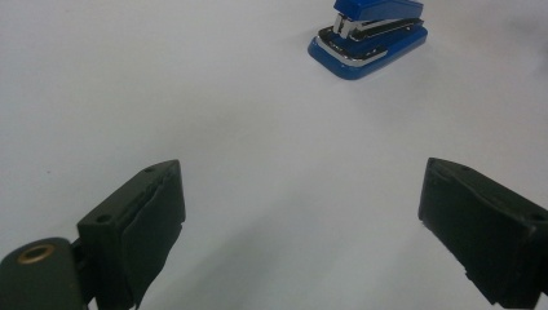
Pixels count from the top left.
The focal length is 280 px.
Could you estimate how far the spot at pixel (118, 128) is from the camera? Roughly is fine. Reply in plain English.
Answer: I'd estimate 18 cm.
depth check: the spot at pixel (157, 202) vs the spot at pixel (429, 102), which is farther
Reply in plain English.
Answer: the spot at pixel (429, 102)
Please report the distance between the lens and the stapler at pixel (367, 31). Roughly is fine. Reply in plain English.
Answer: Its depth is about 24 cm.
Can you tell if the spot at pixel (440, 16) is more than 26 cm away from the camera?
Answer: yes
